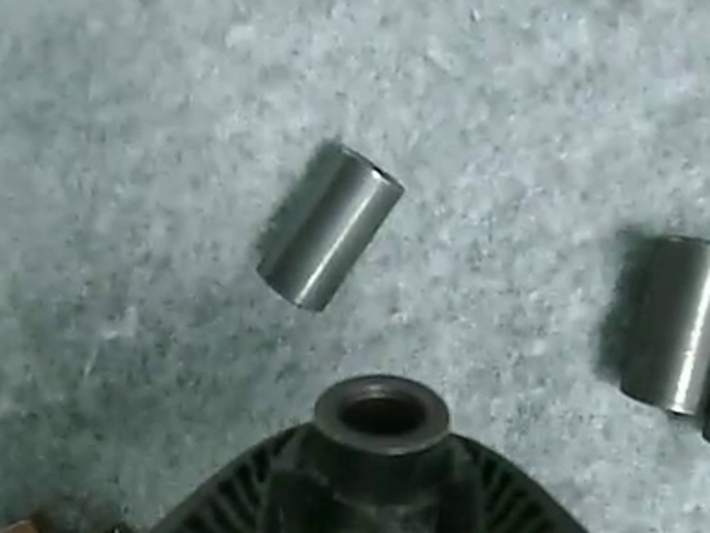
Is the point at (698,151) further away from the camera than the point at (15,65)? no
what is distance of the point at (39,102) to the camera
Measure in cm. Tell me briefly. The point at (39,102) sits about 21.6 centimetres away.
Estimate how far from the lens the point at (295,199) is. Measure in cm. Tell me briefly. The point at (295,199) sits about 19.6 centimetres away.
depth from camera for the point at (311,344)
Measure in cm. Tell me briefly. The depth is 19.5 centimetres.
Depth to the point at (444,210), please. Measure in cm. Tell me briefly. 18.6 centimetres, roughly.
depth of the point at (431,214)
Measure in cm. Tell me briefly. Roughly 18.7 centimetres.
